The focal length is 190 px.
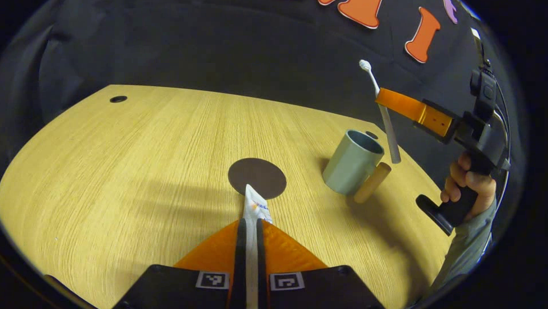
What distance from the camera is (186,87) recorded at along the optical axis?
1.613ft

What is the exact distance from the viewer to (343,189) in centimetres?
30.7

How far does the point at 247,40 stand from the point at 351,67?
35.3 cm

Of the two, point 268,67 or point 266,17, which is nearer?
point 266,17

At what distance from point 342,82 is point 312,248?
575 mm

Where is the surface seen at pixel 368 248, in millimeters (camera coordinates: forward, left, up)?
(225, -153, -167)

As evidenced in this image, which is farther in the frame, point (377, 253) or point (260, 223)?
point (377, 253)

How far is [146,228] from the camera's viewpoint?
0.161m

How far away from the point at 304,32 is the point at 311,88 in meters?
0.215

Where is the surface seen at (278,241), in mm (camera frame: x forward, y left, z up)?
(109, -5, -66)

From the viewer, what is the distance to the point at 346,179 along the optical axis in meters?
0.294

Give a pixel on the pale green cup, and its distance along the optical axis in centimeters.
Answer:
[352, 162], 27.1 centimeters

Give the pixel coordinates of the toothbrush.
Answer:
[382, 112]

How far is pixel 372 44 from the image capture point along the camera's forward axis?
44.7 cm

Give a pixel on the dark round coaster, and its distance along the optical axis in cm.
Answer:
(257,177), 29.3 cm

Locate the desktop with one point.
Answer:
(115, 175)

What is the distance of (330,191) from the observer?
12.28 inches

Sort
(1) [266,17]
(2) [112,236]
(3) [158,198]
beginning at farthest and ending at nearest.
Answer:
1. (1) [266,17]
2. (3) [158,198]
3. (2) [112,236]

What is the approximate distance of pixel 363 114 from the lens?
2.221ft

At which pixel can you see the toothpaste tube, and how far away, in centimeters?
[255,208], 21.5 centimeters

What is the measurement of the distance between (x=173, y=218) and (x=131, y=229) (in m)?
0.059

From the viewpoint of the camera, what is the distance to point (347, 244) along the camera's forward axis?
0.227 meters
